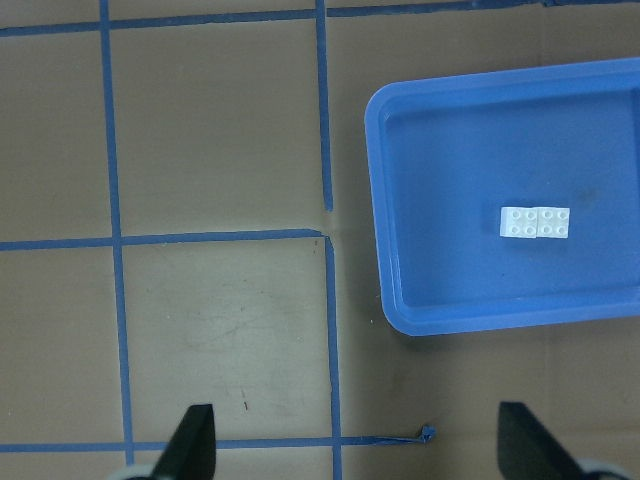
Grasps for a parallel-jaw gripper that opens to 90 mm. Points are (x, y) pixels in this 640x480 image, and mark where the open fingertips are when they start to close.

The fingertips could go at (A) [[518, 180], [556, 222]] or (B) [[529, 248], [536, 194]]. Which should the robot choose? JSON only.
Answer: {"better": "B", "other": "finger_hits_object"}

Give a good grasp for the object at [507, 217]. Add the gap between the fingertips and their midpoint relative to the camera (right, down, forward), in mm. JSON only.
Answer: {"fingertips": [[530, 245], [531, 198]], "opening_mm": 51, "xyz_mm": [225, -22, 502]}

